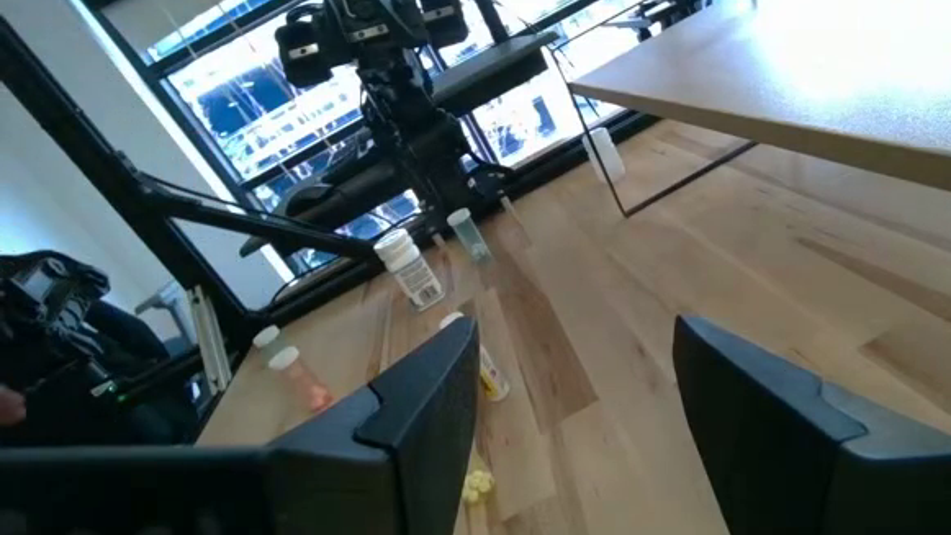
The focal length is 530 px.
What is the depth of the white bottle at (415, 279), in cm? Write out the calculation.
True span ~ 9.0 cm
Endpoints: (387, 234), (431, 304)
Apparent span = sqrt((431 - 387)**2 + (304 - 234)**2) = 83 px
Distance from the camera = focal length * true span / apparent span = 530 * 9.0 / 83 = 57.5 cm
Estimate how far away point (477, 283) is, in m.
0.574
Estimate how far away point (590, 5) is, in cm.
334.8
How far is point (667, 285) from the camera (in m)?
0.412
